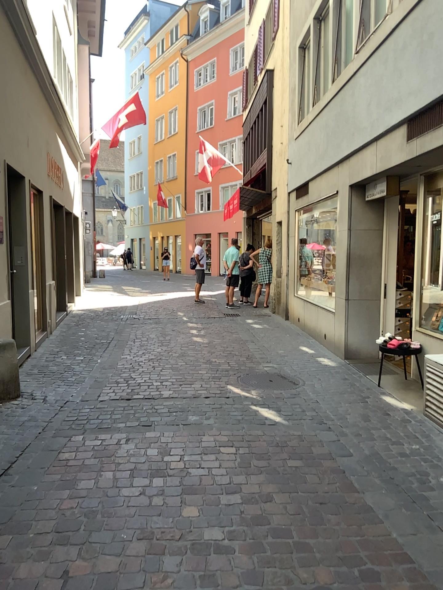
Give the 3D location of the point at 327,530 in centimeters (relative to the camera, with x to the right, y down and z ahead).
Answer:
(52, 118, 245)

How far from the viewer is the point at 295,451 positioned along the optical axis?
3.44 meters

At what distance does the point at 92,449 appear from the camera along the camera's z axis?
340 cm

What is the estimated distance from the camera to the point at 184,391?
190 inches

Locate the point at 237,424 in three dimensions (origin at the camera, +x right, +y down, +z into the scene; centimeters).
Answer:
(12, 106, 397)

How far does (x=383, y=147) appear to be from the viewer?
4.85m

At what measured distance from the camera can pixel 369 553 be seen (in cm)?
228

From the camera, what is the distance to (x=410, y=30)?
411 cm

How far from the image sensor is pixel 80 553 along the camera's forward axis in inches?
88.3

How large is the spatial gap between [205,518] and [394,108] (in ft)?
12.3

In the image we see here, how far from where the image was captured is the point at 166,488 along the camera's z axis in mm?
2848

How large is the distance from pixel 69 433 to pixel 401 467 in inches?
93.8

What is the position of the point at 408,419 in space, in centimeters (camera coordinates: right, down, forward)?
(156, 106, 414)

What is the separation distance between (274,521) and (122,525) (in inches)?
30.4

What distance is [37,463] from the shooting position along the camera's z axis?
3211 mm

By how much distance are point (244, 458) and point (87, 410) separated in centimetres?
162
